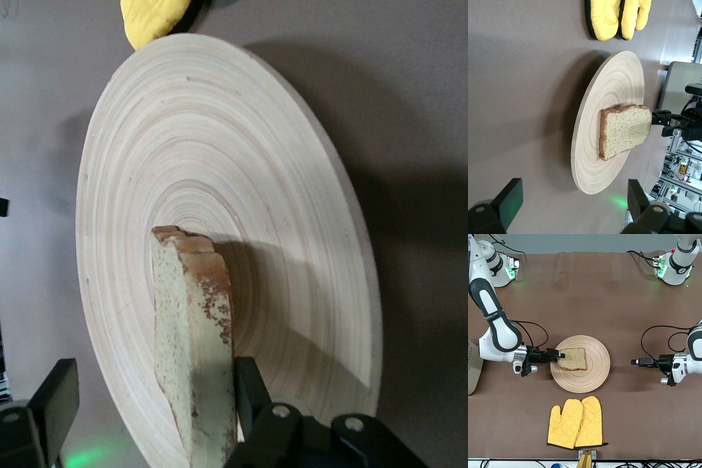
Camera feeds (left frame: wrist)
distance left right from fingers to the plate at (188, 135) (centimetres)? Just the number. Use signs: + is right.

1.7

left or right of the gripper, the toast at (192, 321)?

right

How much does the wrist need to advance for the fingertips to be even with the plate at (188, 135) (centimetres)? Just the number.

9.3

